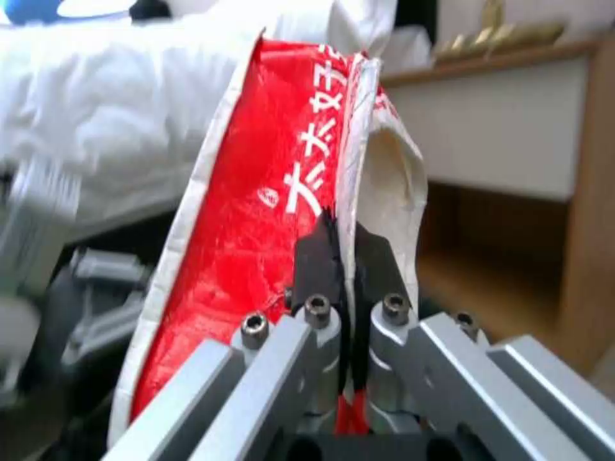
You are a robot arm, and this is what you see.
Prompt: The surface at (553, 159) from the surface at (95, 82), distance in centimetres? Round it. Spell it out.
Response: Sixty-nine centimetres.

Prompt: Is the surface at (433, 224) nearer to the camera than the surface at (553, 159), or the other way round?
Response: The surface at (553, 159).

Prompt: What's the depth of the surface at (459, 105) in this frame in centimetres? Round it. Spell it out.
Response: Fifty-four centimetres.

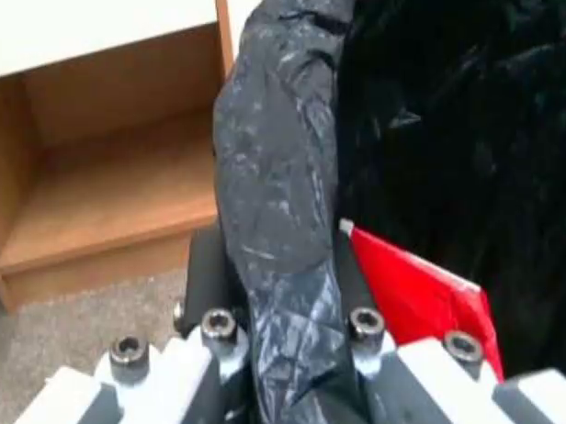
Prompt: The surface at (91, 69) from the crinkly black bag @ (481, 76), distance in centimetres? Round it. Spell it out.
Response: Seventy-five centimetres.

Prompt: Is the crinkly black bag @ (481, 76) nearer to the camera than the surface at (152, 272), or the other way round?
Response: The crinkly black bag @ (481, 76).

Prompt: What's the depth of the surface at (454, 129) in this frame in centimetres? Round it. Spell it out.
Response: Twenty-one centimetres.

